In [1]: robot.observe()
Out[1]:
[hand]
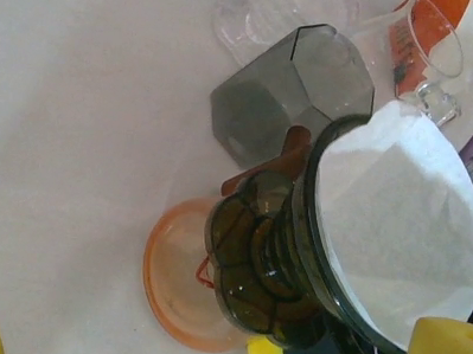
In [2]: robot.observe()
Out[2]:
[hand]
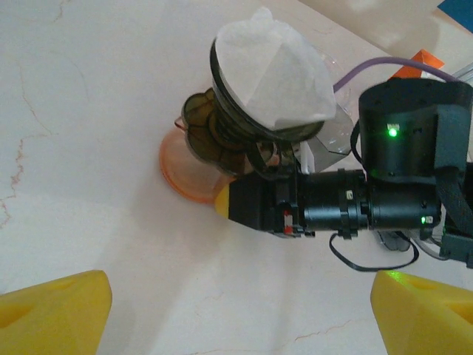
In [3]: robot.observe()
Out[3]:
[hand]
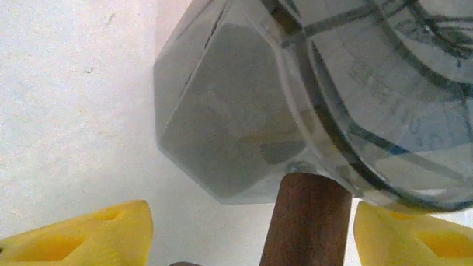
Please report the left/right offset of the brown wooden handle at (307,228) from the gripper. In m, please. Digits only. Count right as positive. 0.012
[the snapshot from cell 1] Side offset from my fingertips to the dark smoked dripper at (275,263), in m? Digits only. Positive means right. 0.035
